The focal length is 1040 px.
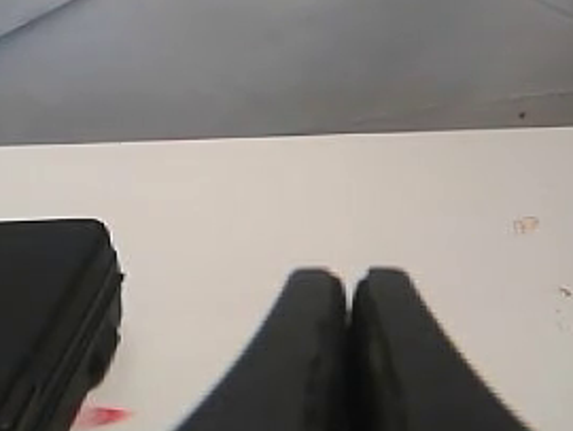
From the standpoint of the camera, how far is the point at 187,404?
1.585ft

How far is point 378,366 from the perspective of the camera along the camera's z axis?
94 mm

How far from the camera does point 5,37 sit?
37.32 inches

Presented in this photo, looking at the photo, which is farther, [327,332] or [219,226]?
[219,226]

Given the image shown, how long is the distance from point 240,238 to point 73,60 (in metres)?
0.430

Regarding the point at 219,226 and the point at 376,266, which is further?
the point at 219,226

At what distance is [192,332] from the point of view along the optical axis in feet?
1.727

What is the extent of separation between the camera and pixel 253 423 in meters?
0.083

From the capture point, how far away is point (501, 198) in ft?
1.993

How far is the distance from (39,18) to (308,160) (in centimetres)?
38.0

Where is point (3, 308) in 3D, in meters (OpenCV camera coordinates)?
(-0.121, 0.039, 0.462)

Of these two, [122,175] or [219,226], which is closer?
[219,226]

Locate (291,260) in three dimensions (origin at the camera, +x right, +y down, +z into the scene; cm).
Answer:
(0.3, 2.4, 57.3)

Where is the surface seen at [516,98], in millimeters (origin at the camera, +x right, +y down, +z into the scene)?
(210, -106, 942)

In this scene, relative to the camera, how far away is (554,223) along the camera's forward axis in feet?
1.902

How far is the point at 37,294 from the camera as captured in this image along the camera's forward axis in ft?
1.542

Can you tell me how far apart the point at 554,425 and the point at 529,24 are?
0.536m

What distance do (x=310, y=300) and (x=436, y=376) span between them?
0.020 meters

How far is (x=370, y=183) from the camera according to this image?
637 millimetres

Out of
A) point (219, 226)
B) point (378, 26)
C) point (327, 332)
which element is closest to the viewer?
point (327, 332)

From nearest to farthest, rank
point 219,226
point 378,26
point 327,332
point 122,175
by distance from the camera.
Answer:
1. point 327,332
2. point 219,226
3. point 122,175
4. point 378,26

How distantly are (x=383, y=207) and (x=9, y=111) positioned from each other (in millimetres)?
503

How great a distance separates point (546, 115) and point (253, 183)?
0.401 metres
